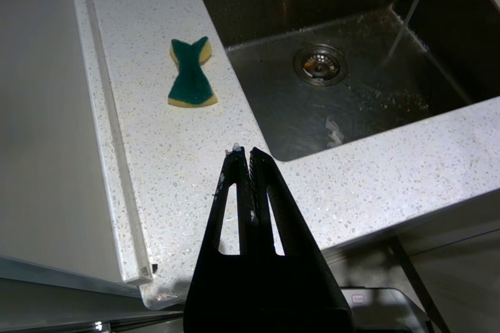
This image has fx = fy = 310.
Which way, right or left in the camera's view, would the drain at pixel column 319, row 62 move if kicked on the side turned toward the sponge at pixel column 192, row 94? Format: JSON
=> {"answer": "right"}
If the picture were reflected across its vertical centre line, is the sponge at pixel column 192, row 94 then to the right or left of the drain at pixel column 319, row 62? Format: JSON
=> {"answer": "right"}
